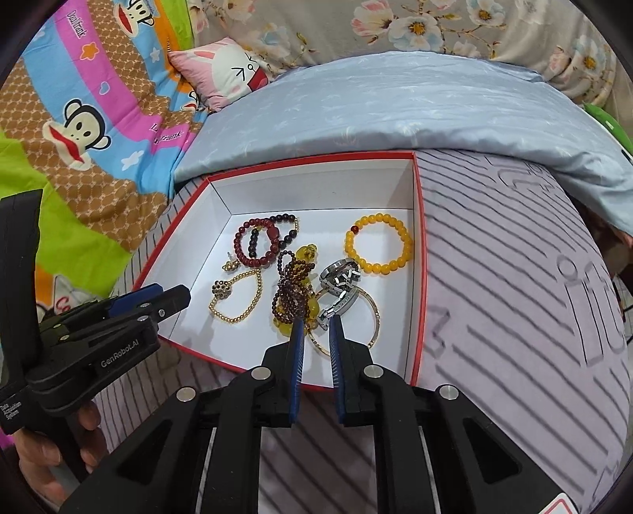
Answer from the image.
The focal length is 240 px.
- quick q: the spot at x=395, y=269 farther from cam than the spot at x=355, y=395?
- yes
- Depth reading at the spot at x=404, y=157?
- around 19.2 centimeters
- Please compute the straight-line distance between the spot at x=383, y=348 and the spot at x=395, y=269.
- around 6.7 centimeters
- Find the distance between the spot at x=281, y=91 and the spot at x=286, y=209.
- around 61.2 centimeters
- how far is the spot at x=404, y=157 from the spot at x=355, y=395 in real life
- around 19.5 centimeters
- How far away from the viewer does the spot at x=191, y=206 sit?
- around 24.2 centimeters
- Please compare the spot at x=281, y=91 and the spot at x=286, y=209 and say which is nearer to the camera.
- the spot at x=286, y=209
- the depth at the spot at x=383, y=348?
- around 16.3 centimeters
